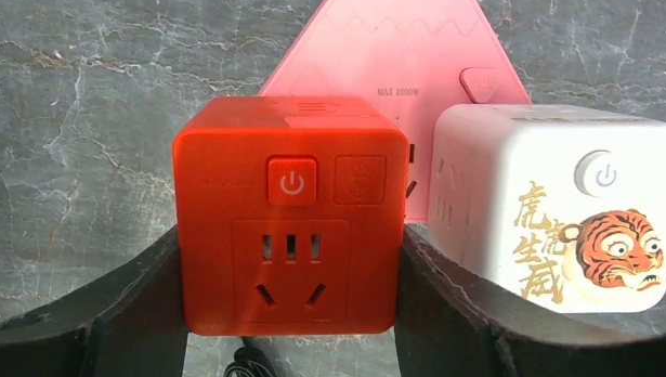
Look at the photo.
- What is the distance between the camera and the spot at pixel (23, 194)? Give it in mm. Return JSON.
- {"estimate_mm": 200}
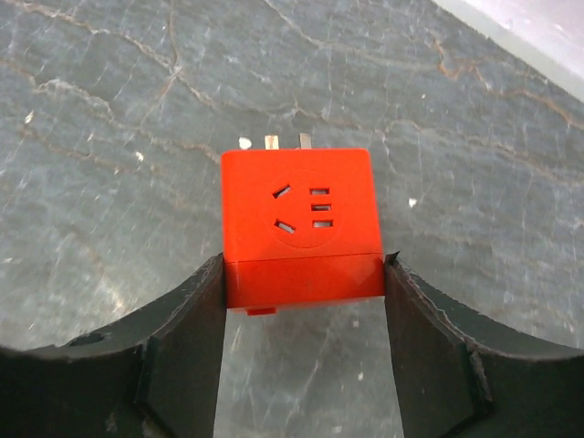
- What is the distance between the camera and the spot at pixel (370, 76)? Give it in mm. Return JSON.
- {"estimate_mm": 231}
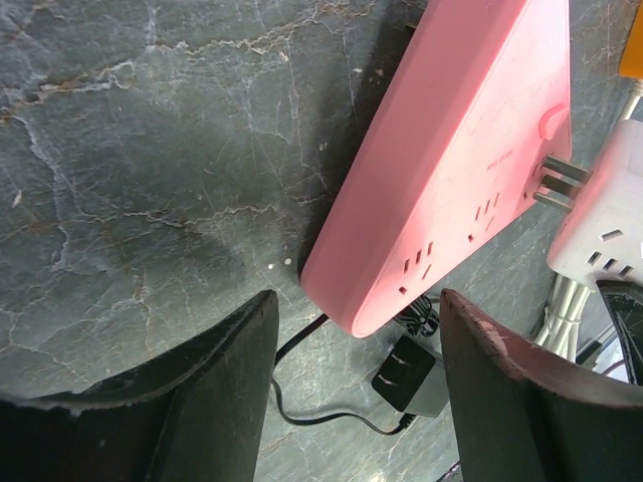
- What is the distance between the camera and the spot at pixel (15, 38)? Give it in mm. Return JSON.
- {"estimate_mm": 96}
